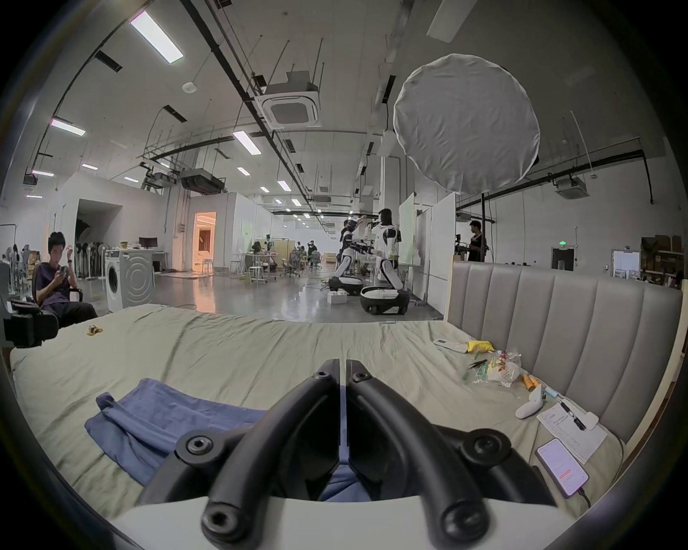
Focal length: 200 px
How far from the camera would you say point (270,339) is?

Roughly 75.3 centimetres.

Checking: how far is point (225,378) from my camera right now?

Roughly 45.0 centimetres.

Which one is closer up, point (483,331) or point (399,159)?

Point (483,331).

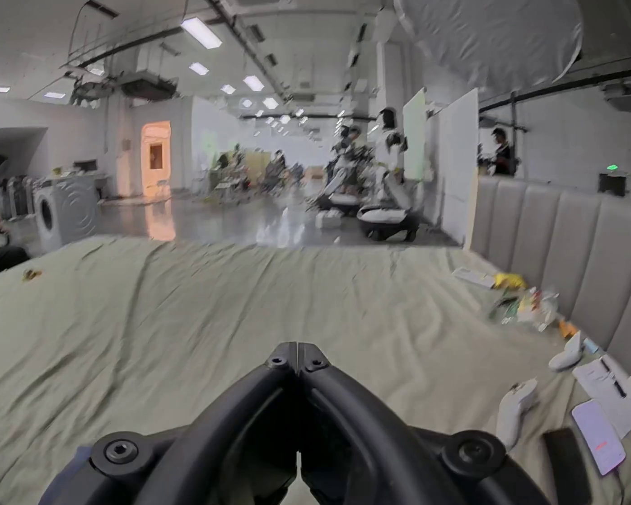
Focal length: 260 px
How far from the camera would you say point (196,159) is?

Roughly 603.4 centimetres.

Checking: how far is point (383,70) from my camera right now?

Roughly 483.8 centimetres.

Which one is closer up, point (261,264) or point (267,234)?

Point (261,264).

